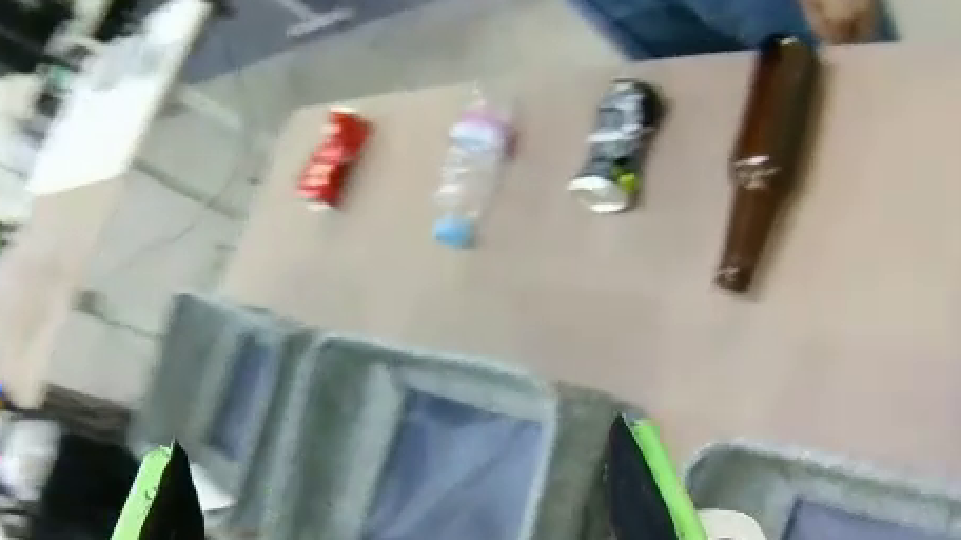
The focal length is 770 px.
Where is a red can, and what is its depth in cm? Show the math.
Position in the image: (346, 131)
Edges: (312, 206), (355, 112)
Span in the image = sqrt((355 - 312)^2 + (206 - 112)^2) = 103 px
Physical span: about 13.3 cm
Depth = focal length * physical span / span in the image = 770 * 13.3 / 103 = 99.4 cm
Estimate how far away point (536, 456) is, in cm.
58.3
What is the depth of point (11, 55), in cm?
506.5
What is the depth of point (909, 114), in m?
0.44
